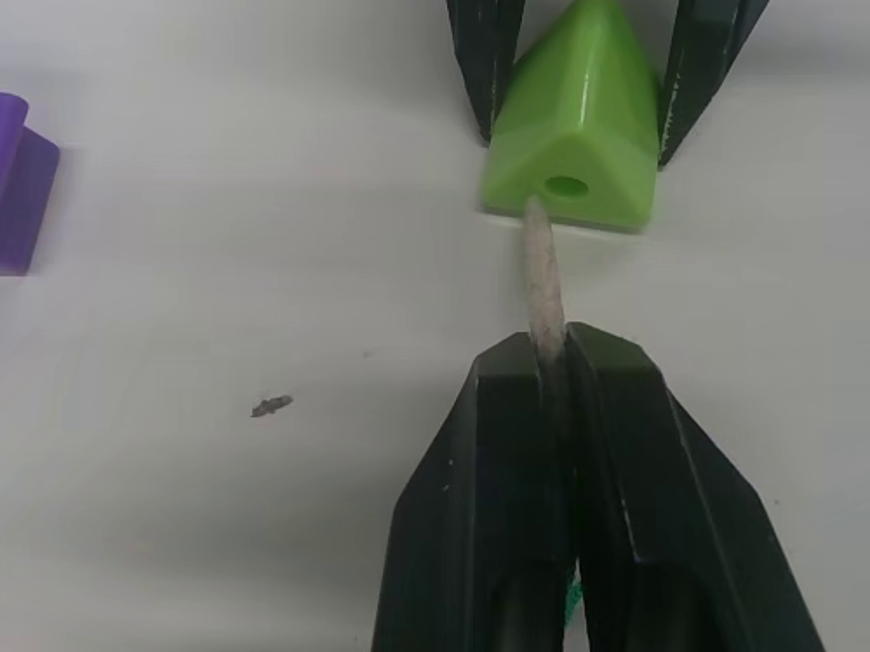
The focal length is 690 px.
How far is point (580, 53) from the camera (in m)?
0.11
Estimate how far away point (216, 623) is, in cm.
10.7
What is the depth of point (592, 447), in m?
0.07
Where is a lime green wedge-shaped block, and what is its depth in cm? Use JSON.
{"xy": [576, 133], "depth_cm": 10.7}
